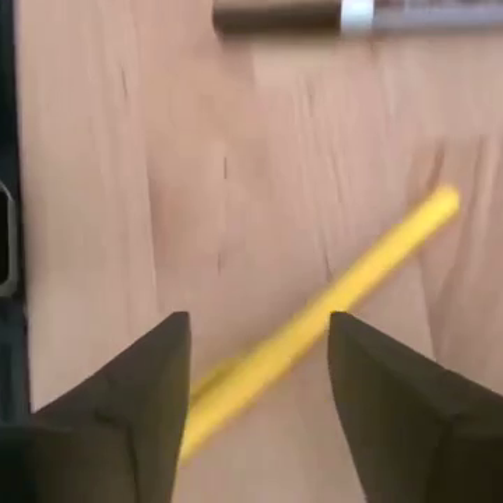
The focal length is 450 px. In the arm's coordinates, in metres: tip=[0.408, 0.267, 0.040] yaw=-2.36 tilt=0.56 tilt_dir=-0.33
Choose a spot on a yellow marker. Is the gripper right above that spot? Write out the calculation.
Yellow marker: pixel (231, 389)
Spot straight below the gripper: (286, 327)
Error right in the picture ≈ -0.018 m
Error up in the picture ≈ -0.021 m
Picture right, in the arm's axes = (cos(yaw), sin(yaw)) = (cos(-2.36), sin(-2.36)) = (-0.710, -0.704)
Picture up, in the arm's axes = (-sin(yaw), cos(yaw)) = (0.704, -0.710)
Move = error right × picture right + error up × picture up = -0.018 × (-0.710, -0.704) + (-0.021) × (0.704, -0.710) = (-0.002, 0.028) m
Target = tip + move = (0.408, 0.267) + (-0.002, 0.028) = (0.406, 0.295) m
Length of the move = √((-0.002)² + 0.028²) = 0.028 m
Lined up (within 0.02 m)? 0.028 ≥ 0.02, so no
